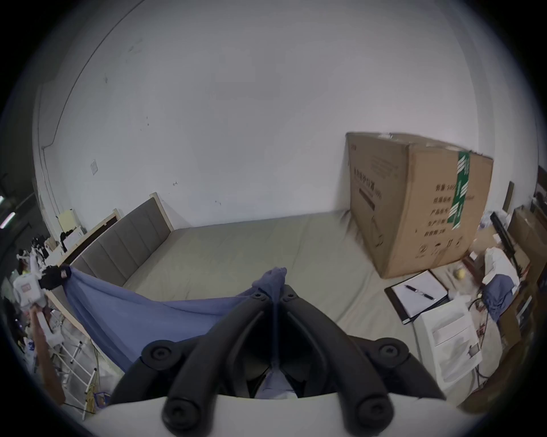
### Quick one: depth of the spot at pixel (369, 314)? I need it in m.
0.42m

### i need the depth for the spot at pixel (387, 131)
I need it in m.
0.73m

### Estimate how far from the lens the spot at pixel (266, 162) is. I need it in m.
0.97m

### is the spot at pixel (330, 241) closer than 0.4m to the camera
no

### how far away is the spot at pixel (274, 159) from the camera in this shot
I need it in m.
0.95m

### Find the distance between the spot at pixel (227, 344) and the camera. I need it in m.
0.05m

